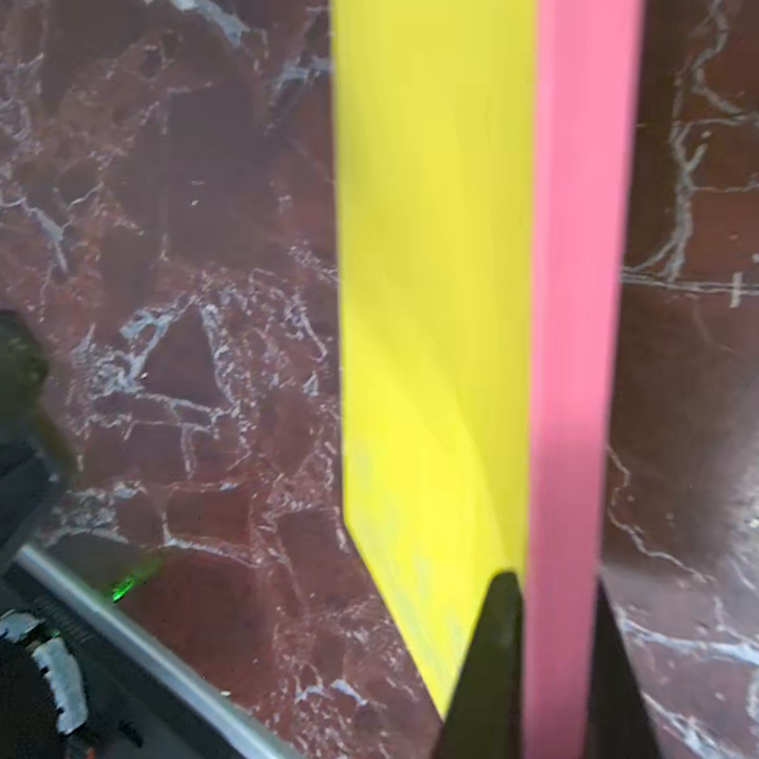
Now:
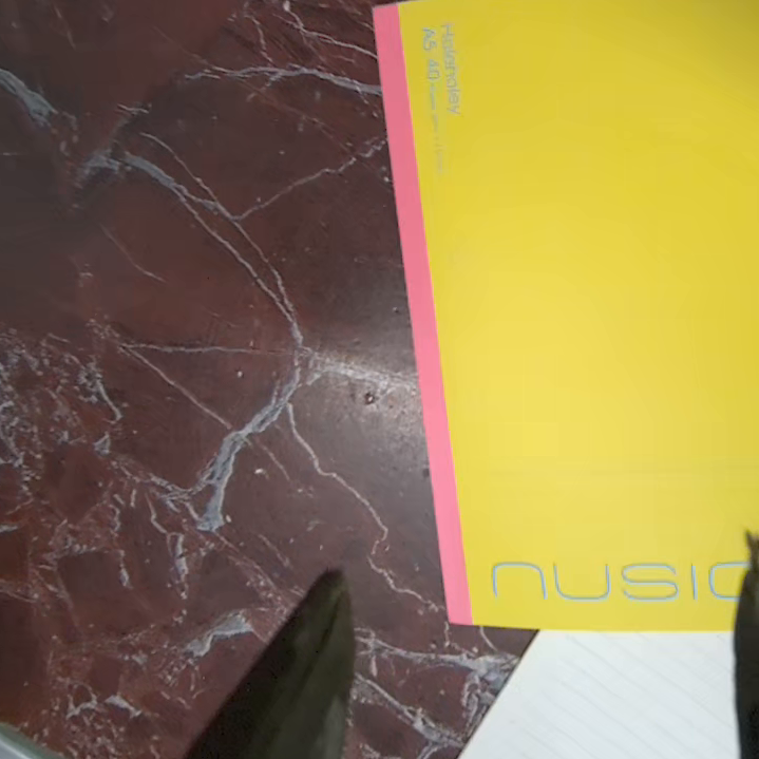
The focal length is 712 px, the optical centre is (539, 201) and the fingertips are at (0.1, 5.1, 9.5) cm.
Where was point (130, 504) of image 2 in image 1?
[341, 452]
